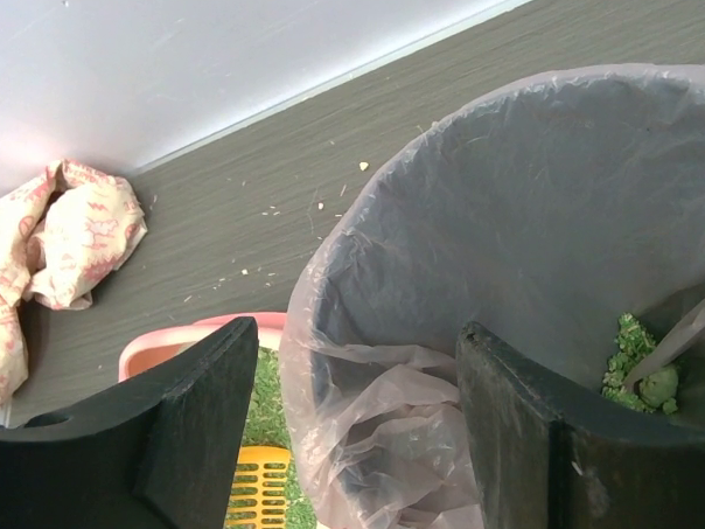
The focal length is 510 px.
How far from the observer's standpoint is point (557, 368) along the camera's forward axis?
0.341 m

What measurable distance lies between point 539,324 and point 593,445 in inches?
10.77

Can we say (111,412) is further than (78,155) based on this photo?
No

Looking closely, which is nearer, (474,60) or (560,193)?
(560,193)

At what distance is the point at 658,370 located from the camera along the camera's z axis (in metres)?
0.331

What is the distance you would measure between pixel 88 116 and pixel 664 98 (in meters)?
0.685

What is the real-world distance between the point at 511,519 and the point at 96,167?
82.5cm

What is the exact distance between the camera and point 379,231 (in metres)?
0.250

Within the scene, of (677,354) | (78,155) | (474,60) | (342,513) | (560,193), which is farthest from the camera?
(78,155)

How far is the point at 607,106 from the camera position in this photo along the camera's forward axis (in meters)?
0.215

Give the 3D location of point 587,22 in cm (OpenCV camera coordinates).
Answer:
(23.5, -24.2, 49.8)

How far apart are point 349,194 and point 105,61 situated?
326mm

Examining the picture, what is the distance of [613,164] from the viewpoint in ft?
0.791

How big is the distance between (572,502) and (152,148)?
0.781m

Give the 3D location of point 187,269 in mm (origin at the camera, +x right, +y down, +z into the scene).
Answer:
(-215, 6, 663)

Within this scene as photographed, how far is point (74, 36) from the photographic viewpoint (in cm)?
55.8

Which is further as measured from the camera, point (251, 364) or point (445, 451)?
point (445, 451)

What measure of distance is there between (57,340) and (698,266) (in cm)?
79.7

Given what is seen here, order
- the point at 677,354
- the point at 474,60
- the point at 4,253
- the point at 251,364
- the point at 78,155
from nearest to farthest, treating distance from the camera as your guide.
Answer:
the point at 251,364
the point at 677,354
the point at 474,60
the point at 4,253
the point at 78,155

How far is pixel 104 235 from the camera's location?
0.677m

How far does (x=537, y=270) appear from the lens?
305mm

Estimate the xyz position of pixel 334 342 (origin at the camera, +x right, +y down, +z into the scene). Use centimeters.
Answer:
(-0.8, 3.7, 23.9)

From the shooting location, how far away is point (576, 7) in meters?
0.509
